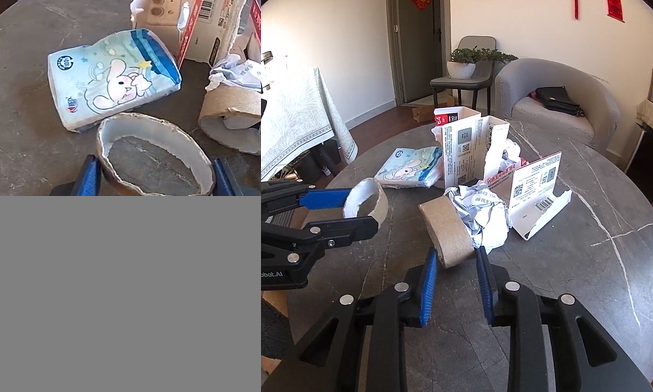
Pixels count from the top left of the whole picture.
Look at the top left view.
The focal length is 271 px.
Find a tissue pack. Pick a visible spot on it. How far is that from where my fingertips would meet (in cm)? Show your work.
Where the fingertips would meet: pixel (155, 164), depth: about 13.1 cm
Tissue pack: pixel (109, 78), depth: about 16.2 cm
Forward = object depth - fingertip depth = 16.2 - 13.1 = 3.1 cm
Right of the fingertips: about -2.7 cm
Down from the fingertips: about -4.4 cm
Total distance = sqrt(forward^2 + right^2 + down^2) = sqrt(3.1^2 + (-2.7)^2 + (-4.4)^2) = 6.0 cm
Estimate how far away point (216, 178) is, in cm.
10.7
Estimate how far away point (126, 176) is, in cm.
14.1
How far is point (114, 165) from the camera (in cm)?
14.4
